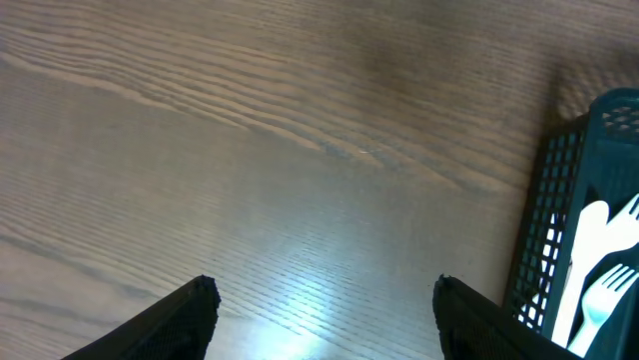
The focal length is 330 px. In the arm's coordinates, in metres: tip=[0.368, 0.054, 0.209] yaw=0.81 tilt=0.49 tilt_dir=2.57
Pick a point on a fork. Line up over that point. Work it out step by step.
Fork: pixel (604, 294)
Going straight down, the gripper lands at: (343, 221)
Error right in the image: about 0.227 m
Error up in the image: about -0.059 m
Image right, in the arm's axes = (cos(yaw), sin(yaw)) = (cos(0.81), sin(0.81)) = (0.689, 0.724)
Image up, in the arm's axes = (-sin(yaw), cos(yaw)) = (-0.724, 0.689)
Move = error right * image right + error up * image up = 0.227 * (0.689, 0.724) + (-0.059) * (-0.724, 0.689) = (0.199, 0.124) m
Target = tip + move = (0.368, 0.054) + (0.199, 0.124) = (0.567, 0.178) m
Distance to move = sqrt(0.199^2 + 0.124^2) = 0.234 m
Lined up already (within 0.02 m)? 0.234 >= 0.02, so no
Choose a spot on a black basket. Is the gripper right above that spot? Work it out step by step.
Black basket: pixel (586, 164)
Going straight down, the gripper lands at: (343, 221)
Error right in the image: about 0.164 m
Error up in the image: about 0.048 m
Image right, in the arm's axes = (cos(yaw), sin(yaw)) = (cos(0.81), sin(0.81)) = (0.689, 0.724)
Image up, in the arm's axes = (-sin(yaw), cos(yaw)) = (-0.724, 0.689)
Move = error right * image right + error up * image up = 0.164 * (0.689, 0.724) + 0.048 * (-0.724, 0.689) = (0.078, 0.152) m
Target = tip + move = (0.368, 0.054) + (0.078, 0.152) = (0.446, 0.206) m
Distance to move = sqrt(0.078^2 + 0.152^2) = 0.171 m
Lined up (within 0.02 m)? 0.171 >= 0.02, so no
